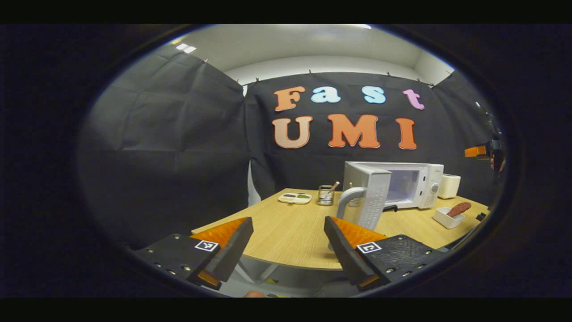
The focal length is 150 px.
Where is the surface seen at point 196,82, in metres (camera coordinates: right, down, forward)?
(-0.637, -0.653, 0.709)

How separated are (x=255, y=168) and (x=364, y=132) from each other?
0.929m

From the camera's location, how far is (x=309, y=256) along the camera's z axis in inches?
10.27

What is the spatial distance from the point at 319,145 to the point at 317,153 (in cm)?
6.6

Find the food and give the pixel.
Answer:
(458,209)

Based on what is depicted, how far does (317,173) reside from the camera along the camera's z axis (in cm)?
103.1

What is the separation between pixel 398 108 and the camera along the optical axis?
0.760 m

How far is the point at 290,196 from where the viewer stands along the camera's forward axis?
2.513ft

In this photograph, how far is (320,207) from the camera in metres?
0.624

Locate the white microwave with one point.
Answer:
[413,183]

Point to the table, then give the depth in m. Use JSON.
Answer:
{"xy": [277, 228], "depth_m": 0.417}

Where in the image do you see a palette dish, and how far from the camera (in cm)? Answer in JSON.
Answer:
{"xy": [295, 197], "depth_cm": 74.0}

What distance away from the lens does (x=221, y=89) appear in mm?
972

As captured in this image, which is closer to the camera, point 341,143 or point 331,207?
point 331,207

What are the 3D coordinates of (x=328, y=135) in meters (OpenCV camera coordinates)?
(0.303, -0.235, 0.979)

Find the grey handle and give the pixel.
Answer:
(341, 203)

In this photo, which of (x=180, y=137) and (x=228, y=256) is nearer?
(x=228, y=256)

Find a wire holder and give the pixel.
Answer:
[326,195]

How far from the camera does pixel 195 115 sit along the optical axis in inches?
28.60

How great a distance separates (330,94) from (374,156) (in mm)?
626

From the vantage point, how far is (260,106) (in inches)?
48.30

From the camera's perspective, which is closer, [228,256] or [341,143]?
[228,256]

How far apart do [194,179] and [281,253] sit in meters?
0.694
